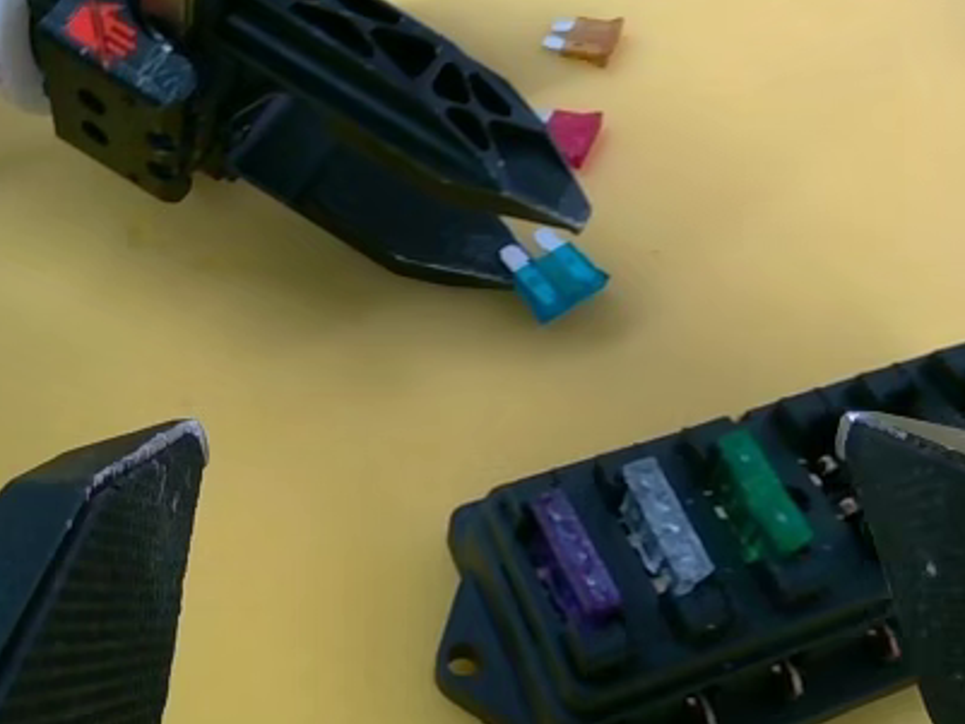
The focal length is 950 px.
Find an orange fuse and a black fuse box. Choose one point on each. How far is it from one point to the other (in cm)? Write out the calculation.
Orange fuse: pixel (590, 34), depth: about 27.4 cm
Black fuse box: pixel (744, 576), depth: about 14.8 cm
Difference across the image: about 12.8 cm
Depth difference = 27.4 - 14.8 = 12.6 cm
Straight-line distance = sqrt(difference across the image^2 + depth difference^2) = sqrt(12.8^2 + 12.6^2) = 18.0 cm
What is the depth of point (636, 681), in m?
0.137
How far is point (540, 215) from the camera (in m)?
0.193
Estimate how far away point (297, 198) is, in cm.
21.9
